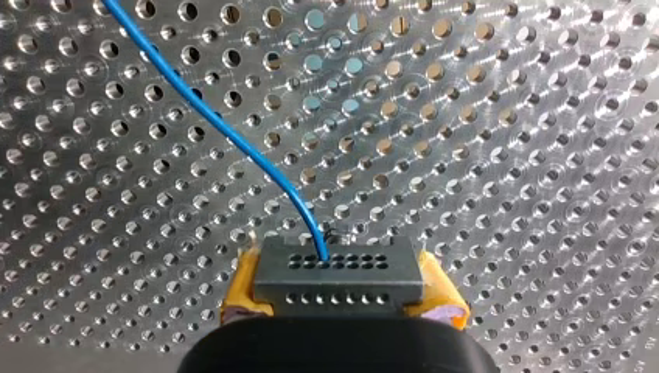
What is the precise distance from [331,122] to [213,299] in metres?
0.137

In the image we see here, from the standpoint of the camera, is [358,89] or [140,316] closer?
[358,89]

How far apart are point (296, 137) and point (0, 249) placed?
0.641 ft

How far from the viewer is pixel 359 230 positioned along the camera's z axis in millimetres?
273

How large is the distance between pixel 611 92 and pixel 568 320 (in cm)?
14.4

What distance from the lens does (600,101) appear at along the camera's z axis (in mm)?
236

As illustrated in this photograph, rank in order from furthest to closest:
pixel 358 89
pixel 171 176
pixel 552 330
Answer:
pixel 552 330 > pixel 171 176 > pixel 358 89

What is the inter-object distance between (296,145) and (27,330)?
22.4 centimetres

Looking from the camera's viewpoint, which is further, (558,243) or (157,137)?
(558,243)

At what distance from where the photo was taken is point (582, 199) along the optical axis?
0.852 ft

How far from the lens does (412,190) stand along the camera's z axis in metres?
0.260

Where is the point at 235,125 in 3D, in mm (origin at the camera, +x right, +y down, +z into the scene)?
(-50, -39, 246)

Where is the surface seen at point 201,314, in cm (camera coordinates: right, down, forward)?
(-8.3, 7.4, 30.1)

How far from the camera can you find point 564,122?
0.791ft

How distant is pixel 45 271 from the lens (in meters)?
0.289

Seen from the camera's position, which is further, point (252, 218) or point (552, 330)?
point (552, 330)

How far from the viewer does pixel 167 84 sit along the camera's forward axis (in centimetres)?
23.8

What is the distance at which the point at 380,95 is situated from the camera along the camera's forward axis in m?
0.237

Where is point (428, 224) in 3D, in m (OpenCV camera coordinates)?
(0.056, 0.014, 0.269)

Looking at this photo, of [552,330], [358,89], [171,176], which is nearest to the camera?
[358,89]

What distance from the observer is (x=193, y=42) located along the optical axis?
229 millimetres

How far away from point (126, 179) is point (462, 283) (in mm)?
205

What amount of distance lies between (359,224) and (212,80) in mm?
113
